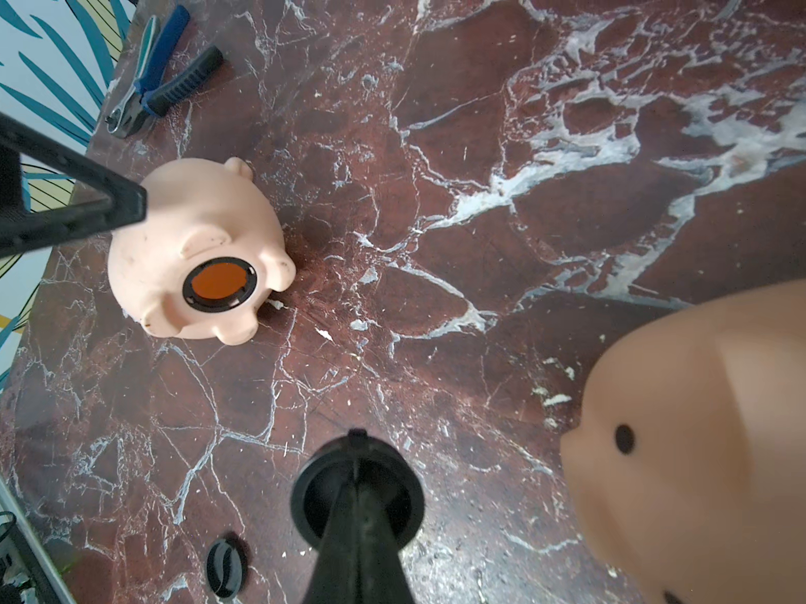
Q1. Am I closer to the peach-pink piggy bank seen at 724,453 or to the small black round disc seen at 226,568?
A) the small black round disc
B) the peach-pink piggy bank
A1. B)

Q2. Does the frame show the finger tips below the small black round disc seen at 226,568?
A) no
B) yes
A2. A)

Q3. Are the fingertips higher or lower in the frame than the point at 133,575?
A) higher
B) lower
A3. A)

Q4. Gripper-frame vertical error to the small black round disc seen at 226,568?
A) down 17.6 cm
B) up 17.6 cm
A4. A)

